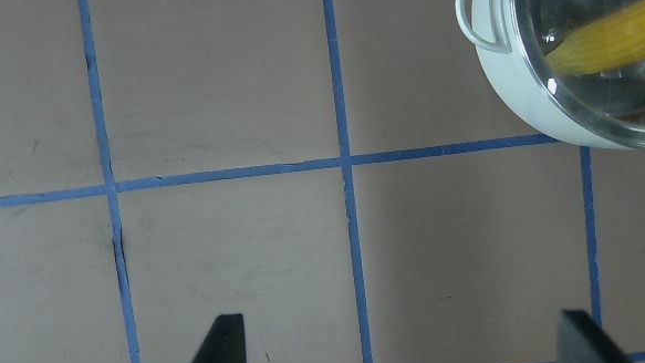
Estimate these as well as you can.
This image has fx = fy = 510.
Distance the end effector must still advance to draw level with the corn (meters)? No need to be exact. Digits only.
0.27
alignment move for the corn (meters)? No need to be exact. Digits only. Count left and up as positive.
[-0.21, +0.11]
